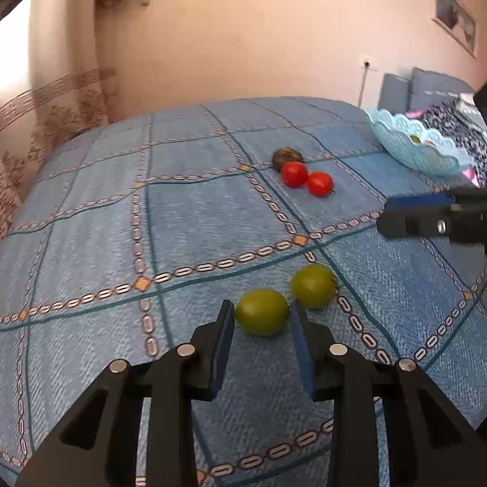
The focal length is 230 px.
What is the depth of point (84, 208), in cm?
19.7
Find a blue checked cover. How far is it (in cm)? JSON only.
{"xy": [157, 217], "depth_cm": 19.0}
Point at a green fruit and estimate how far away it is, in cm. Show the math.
Position in the image: (261, 311)
Endpoints: (262, 288), (262, 335)
Size in the image = 335 - 288 = 47 px
Real size: about 2.6 cm
Distance from the camera = focal length * real size / size in the image = 230 * 2.6 / 47 = 12.7 cm
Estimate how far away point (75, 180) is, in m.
0.236
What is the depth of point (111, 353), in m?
0.108
